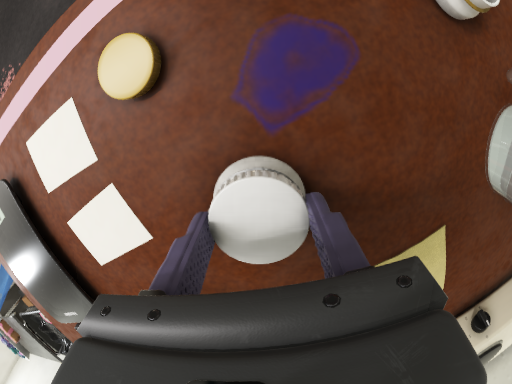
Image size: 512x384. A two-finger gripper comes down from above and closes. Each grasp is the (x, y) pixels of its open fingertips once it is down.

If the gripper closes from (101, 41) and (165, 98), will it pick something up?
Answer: Yes

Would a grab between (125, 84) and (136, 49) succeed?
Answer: No

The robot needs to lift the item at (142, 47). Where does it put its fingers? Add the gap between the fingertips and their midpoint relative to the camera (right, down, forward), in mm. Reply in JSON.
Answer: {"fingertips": [[122, 113], [143, 20]], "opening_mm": 70, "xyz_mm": [-88, -88, 134]}

